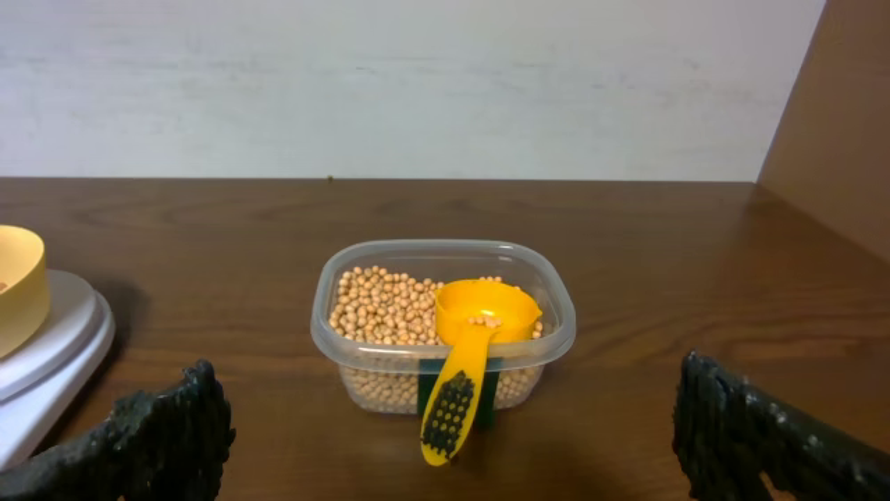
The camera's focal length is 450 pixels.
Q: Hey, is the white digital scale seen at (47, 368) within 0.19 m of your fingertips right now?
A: No
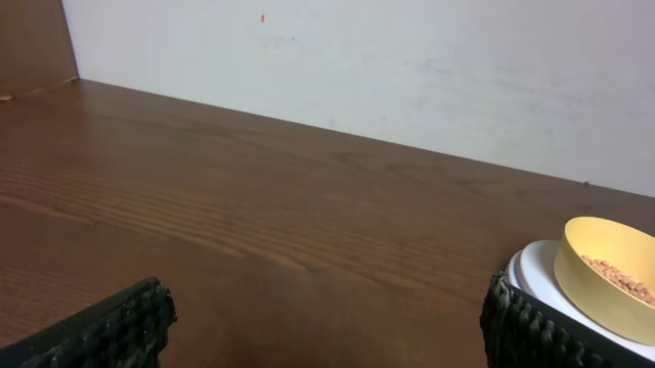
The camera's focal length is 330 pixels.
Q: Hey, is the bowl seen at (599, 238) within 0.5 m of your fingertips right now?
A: Yes
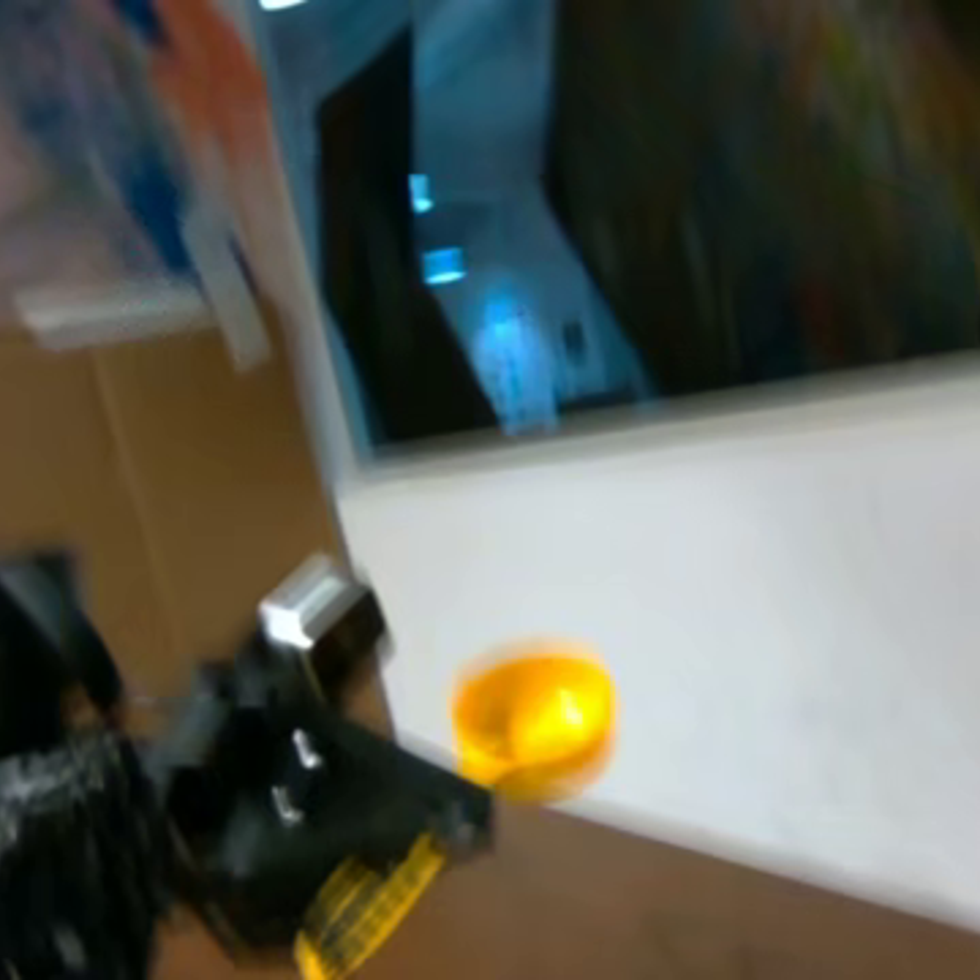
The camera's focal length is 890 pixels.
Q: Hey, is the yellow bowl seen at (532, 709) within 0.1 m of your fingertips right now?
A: No
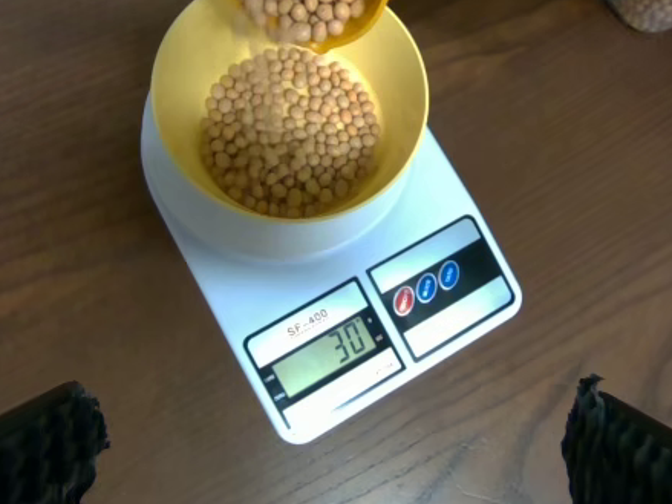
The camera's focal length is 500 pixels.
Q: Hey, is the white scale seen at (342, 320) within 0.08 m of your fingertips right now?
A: No
